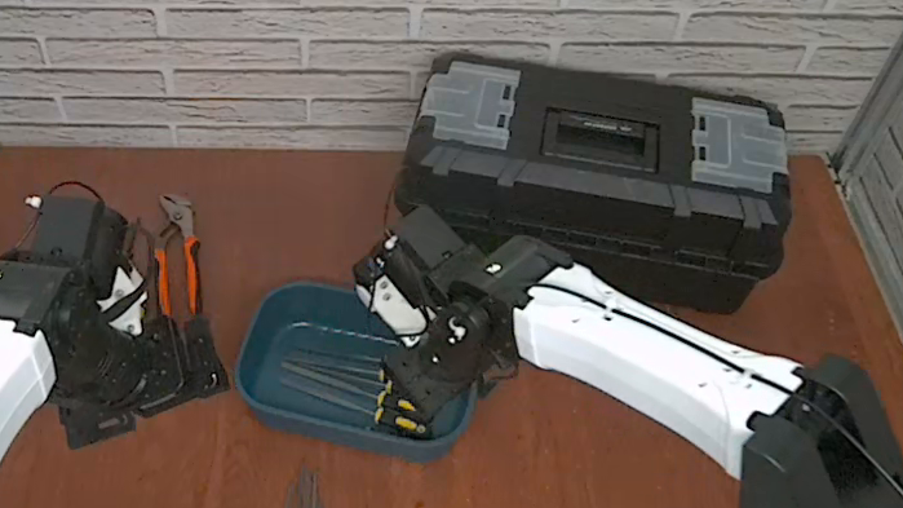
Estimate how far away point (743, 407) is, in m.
0.528
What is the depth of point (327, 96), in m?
1.204
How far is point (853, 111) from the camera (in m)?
1.215
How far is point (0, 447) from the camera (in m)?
0.527
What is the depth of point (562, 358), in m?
0.624
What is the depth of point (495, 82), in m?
1.061
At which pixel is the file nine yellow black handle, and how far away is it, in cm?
(376, 392), 99.7 cm
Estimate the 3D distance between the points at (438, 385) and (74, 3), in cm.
63.9
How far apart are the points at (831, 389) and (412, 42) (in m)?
0.727
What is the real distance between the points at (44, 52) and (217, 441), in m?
0.535
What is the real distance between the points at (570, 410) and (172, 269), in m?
0.480
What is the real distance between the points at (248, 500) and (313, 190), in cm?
45.0
